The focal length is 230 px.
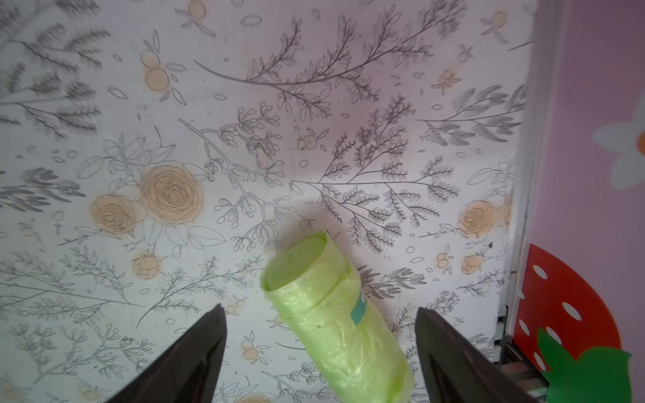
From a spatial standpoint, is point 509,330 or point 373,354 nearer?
point 373,354

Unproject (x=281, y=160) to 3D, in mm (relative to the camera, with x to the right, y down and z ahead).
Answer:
(-25, -23, 153)

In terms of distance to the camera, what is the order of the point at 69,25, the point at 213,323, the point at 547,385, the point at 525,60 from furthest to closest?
the point at 547,385 > the point at 525,60 > the point at 69,25 > the point at 213,323

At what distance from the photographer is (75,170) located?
0.465ft

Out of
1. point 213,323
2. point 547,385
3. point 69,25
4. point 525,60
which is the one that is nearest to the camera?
point 213,323

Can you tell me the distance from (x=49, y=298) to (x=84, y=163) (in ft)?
0.345

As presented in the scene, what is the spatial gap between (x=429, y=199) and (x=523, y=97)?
0.093 metres

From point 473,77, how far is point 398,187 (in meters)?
0.082

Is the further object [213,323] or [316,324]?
[316,324]

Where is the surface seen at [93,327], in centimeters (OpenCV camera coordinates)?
(-17.5, 9.5, 17.6)

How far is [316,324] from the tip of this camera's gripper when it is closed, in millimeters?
60

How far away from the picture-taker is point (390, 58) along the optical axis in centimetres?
14.1

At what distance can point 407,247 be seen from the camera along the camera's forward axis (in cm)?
18.4

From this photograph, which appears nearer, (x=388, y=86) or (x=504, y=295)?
(x=388, y=86)

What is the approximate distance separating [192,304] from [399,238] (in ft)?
0.561

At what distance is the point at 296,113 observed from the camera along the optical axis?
0.475 feet

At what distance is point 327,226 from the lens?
0.558 feet

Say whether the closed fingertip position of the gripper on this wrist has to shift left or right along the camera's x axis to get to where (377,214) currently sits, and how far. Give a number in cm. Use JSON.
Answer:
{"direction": "right", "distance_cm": 4.4}

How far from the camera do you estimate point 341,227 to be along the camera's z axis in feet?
0.562

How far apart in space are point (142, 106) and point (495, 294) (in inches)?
12.36

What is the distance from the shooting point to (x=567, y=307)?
17.9 cm

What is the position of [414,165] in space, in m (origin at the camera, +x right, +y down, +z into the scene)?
(0.070, -0.022, 0.163)

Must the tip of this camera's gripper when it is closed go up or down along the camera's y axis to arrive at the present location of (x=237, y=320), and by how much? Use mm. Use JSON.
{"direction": "down", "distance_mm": 44}

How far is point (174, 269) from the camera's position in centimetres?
16.8

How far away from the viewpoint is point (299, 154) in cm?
15.3

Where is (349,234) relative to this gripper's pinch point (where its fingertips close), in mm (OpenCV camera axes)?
(23, -24, 79)
